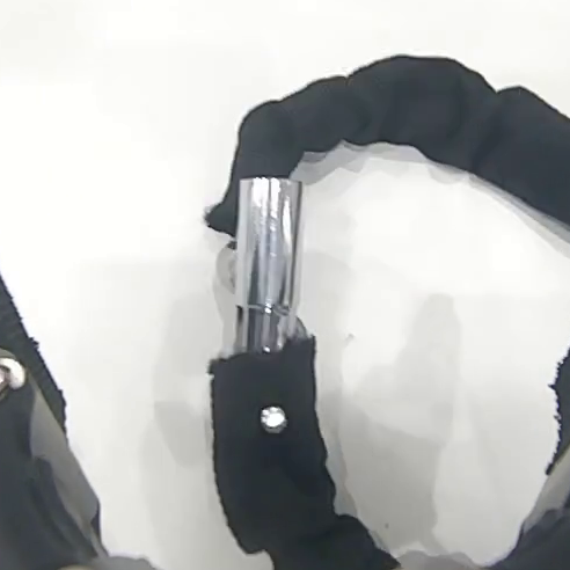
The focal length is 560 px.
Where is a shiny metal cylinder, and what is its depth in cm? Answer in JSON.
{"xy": [267, 235], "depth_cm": 14.8}
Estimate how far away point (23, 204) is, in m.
0.196
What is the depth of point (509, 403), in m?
0.171
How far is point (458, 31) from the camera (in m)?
0.228
